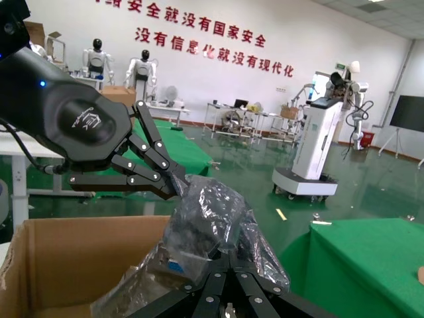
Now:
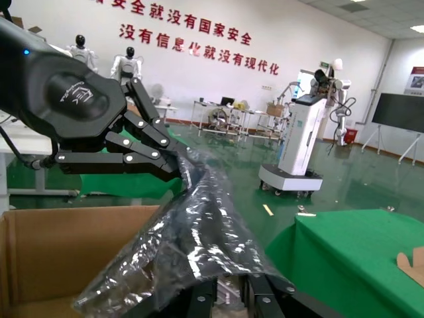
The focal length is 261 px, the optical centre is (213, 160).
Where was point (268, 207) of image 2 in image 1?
[281, 211]
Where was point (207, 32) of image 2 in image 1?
[221, 35]
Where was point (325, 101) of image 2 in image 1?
[341, 104]
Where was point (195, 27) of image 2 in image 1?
[210, 30]
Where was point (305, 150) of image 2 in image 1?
[320, 153]
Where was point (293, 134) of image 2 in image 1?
[308, 138]
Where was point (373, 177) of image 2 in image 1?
[391, 182]
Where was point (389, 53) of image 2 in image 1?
[409, 54]
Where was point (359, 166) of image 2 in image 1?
[376, 171]
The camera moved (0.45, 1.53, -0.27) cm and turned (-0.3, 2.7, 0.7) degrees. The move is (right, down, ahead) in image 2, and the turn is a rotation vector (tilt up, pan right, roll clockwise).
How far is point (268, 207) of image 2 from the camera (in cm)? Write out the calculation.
Match in image 1: (281, 211)
Lens distortion: small
Corrected for the turn = (281, 211) rotated by (0.3, -2.7, -0.7) degrees = (269, 208)
Parallax in x = 269 - 268 = 1 px, too small to triangulate
Depth by eye ~ 263.9 cm
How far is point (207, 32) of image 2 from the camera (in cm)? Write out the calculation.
Match in image 1: (221, 35)
Lens distortion: small
Corrected for the turn = (221, 35) rotated by (0.3, -2.7, -0.7) degrees = (207, 33)
Parallax in y = 33 - 32 = 1 px, too small to triangulate
Depth by eye ~ 502.9 cm
